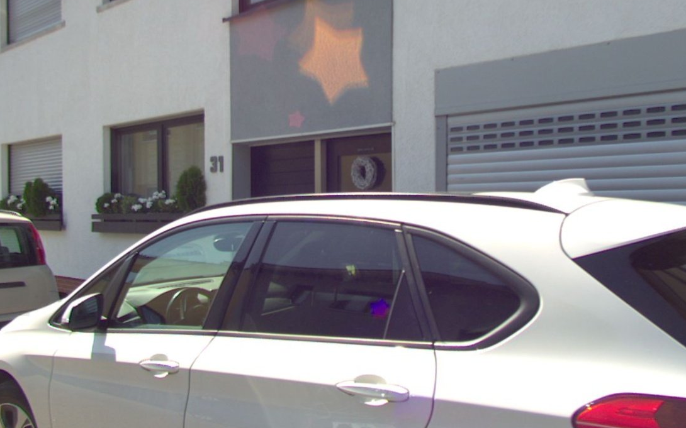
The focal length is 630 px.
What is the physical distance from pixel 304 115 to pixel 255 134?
690mm

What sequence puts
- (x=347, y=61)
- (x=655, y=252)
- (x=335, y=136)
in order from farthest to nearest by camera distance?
1. (x=335, y=136)
2. (x=347, y=61)
3. (x=655, y=252)

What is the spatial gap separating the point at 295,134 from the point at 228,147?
3.21 ft

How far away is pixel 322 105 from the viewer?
5.71 metres

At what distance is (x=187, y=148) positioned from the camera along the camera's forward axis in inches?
313

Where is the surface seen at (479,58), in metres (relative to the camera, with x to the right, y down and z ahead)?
(1.02, -1.13, 4.68)

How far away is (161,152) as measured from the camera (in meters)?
8.25

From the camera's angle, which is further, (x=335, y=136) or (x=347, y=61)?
(x=335, y=136)

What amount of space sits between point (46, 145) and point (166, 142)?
309 centimetres

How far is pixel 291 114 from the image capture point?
5945 millimetres

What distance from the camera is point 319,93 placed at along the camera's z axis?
18.8 ft

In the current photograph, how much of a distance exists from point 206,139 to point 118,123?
1868 millimetres

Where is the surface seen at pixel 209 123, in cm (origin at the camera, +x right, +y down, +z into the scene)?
(-162, -108, 763)

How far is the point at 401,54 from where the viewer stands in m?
5.18

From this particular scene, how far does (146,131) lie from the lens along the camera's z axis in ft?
26.8

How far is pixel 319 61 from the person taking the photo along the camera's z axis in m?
5.76

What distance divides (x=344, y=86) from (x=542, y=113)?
1815 millimetres

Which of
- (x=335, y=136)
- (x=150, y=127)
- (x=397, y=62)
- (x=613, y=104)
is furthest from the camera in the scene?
(x=150, y=127)

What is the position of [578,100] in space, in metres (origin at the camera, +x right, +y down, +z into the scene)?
(1.58, -0.74, 4.24)

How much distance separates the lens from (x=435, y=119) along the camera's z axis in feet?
16.3

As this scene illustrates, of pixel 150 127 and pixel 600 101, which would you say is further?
pixel 150 127

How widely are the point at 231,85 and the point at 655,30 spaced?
404 centimetres
